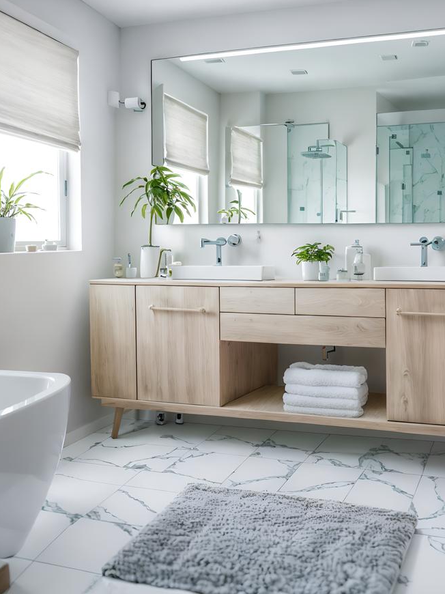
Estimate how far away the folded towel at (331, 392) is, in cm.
338.5
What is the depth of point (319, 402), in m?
3.389
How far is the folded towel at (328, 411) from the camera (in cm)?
338.3
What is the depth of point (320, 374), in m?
3.428
